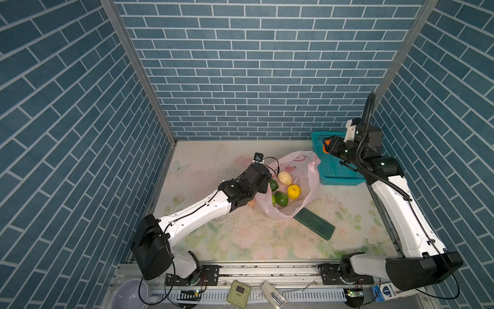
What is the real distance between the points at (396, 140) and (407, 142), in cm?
6.7
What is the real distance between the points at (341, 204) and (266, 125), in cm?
61.8
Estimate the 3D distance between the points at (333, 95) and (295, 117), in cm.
23.9
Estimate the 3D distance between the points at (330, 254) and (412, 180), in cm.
47.1
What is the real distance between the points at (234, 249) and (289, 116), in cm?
78.2
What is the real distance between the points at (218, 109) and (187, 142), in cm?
33.9
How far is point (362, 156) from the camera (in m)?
0.551
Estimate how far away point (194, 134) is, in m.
1.250
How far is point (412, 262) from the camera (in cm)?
39.1
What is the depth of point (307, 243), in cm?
83.8
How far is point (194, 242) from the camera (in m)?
0.840
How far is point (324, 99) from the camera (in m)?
1.047
